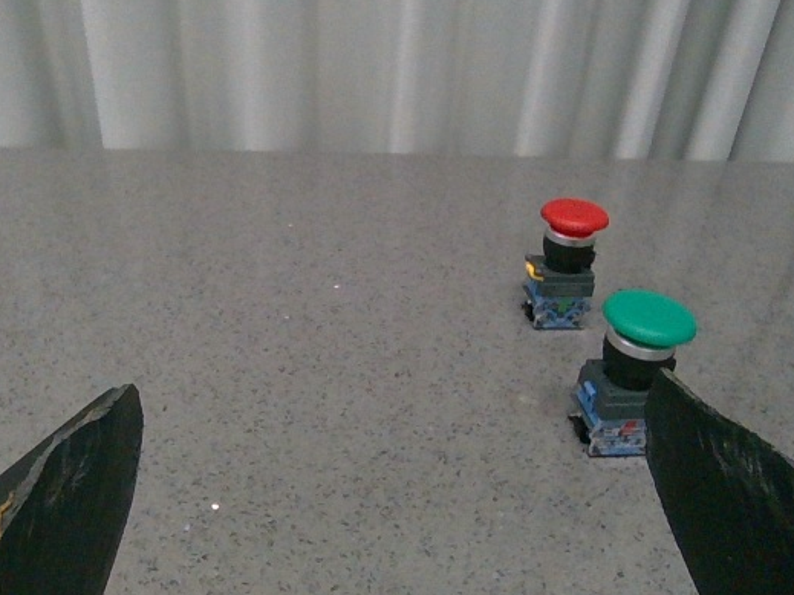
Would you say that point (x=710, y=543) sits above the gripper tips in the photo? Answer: no
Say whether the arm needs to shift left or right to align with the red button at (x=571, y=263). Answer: right
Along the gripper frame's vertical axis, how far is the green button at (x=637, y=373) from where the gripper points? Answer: 10.6 centimeters down
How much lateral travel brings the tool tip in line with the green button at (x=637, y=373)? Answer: 12.6 centimeters to the right
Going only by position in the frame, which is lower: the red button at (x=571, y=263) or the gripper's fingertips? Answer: the gripper's fingertips
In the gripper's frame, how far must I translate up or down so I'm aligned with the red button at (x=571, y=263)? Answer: 11.0 centimeters down
